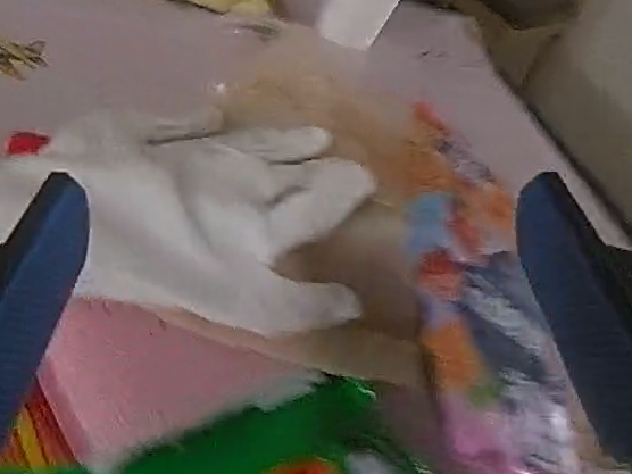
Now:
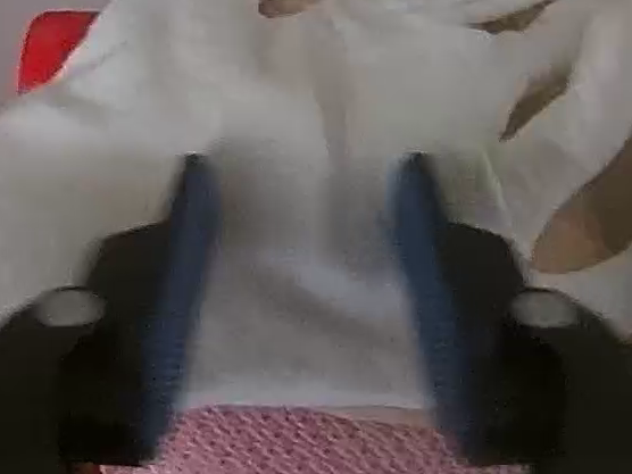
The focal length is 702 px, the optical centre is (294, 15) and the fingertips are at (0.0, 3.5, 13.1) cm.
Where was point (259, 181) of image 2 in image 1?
[137, 209]
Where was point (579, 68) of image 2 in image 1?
[310, 187]
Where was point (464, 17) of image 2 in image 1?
[257, 155]
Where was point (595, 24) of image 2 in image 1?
[323, 170]
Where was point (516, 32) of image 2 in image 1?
[283, 165]
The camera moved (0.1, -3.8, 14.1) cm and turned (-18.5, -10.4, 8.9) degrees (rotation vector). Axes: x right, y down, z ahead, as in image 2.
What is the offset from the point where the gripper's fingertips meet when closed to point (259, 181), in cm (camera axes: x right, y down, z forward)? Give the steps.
In image 1: (137, 209)
Lens distortion: small
Corrected for the turn = (137, 209) rotated by (18.5, 10.4, -8.9) degrees = (284, -13)
Parallax in y = -13 − 181 = -194 px
Pixels from centre = -13 − 15 = -28 px
Depth = (focal length × move down − pixels from centre × move ahead) ÷ parallax = (702 × (-3.8) − (-28) × 14.1) ÷ (-194) = (-2667.6 − (-394.8)) ÷ (-194) = -2272.8 ÷ (-194) = 11.7 cm
Right of the camera = (x − centre x) × depth ÷ focal length = (259 − 294) × 11.7 ÷ 702 = -0.6 cm
Down from the camera = (y − centre y) × depth ÷ focal length = (181 − 15) × 11.7 ÷ 702 = 2.8 cm
Offset = (right, down, depth) − fingertips = (-0.6, 2.8, 11.7) − (0.0, 3.5, 13.1) = (-0.6, -0.7, -1.4) cm
Would the fingertips close on that exact spot? yes
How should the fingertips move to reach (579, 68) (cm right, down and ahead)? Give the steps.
In image 1: (310, 187)
Lens distortion: too large to triangulate
Estimated depth ≈ 13.8 cm
Right of the camera ≈ 6.0 cm
Down from the camera ≈ 1.1 cm
Offset = (right, down, depth) − fingertips = (6.0, 1.1, 13.8) − (0.0, 3.5, 13.1) = (6.0, -2.4, 0.7) cm
Would the fingertips close on that exact spot? no
